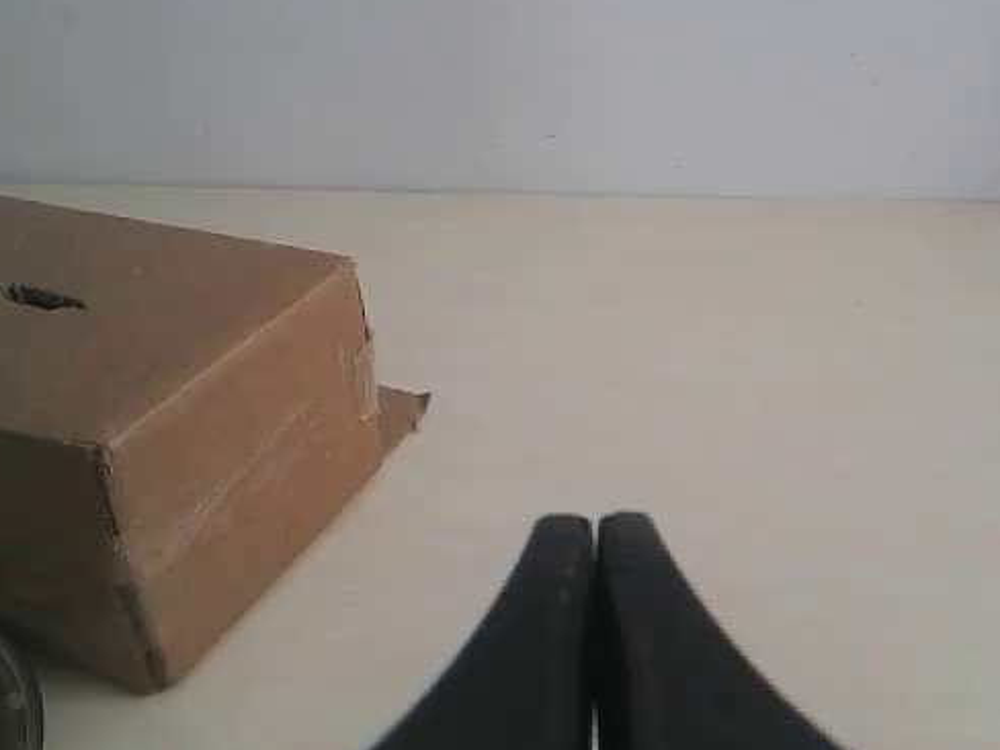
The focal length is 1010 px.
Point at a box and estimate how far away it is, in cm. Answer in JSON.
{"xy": [160, 408], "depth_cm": 30.7}
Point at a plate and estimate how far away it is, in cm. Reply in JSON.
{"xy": [17, 716], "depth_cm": 32.0}
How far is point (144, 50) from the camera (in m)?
0.67
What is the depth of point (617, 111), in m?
0.65
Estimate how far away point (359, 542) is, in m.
0.40
